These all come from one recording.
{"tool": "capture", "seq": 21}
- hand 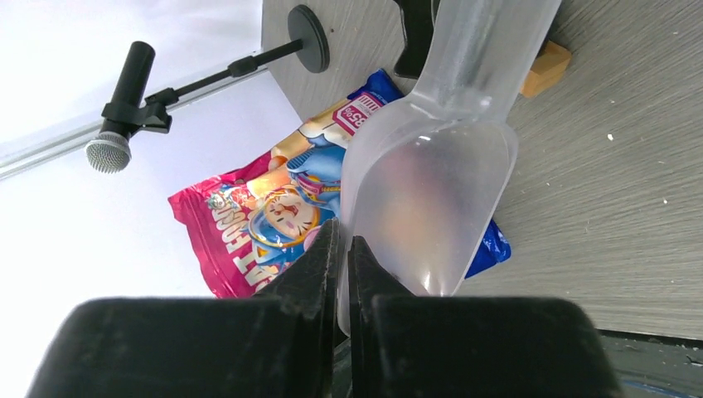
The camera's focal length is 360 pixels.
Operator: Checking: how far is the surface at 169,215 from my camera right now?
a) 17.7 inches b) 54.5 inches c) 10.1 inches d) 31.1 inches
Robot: d) 31.1 inches
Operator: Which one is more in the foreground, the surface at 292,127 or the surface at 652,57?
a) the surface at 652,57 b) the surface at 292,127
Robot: a) the surface at 652,57
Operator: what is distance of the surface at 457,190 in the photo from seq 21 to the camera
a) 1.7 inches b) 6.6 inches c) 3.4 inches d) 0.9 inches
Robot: b) 6.6 inches
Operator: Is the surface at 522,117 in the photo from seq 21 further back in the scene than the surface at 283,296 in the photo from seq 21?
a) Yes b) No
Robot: a) Yes
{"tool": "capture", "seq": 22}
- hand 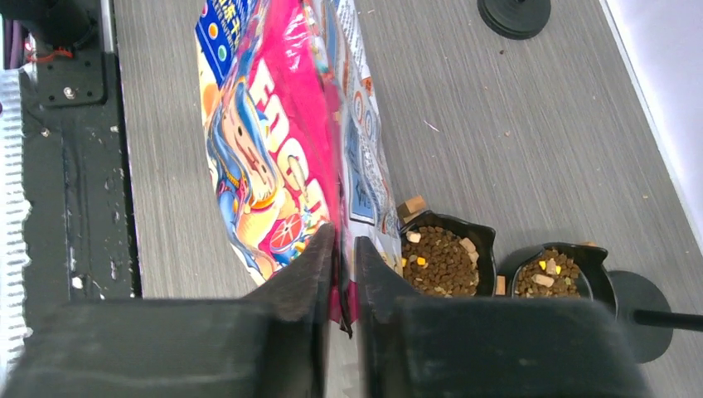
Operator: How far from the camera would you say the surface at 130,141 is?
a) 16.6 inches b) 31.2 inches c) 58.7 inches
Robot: a) 16.6 inches
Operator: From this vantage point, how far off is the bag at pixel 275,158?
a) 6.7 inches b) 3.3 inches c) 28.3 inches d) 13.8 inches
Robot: a) 6.7 inches
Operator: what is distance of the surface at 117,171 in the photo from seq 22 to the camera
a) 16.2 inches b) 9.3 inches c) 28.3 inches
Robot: a) 16.2 inches
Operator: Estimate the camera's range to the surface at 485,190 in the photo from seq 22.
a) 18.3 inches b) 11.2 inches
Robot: a) 18.3 inches
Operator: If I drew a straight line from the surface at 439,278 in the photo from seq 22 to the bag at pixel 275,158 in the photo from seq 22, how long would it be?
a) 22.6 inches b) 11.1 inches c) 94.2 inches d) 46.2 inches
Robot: b) 11.1 inches
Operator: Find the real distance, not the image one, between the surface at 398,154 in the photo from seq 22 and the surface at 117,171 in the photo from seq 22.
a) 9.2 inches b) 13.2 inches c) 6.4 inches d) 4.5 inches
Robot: b) 13.2 inches
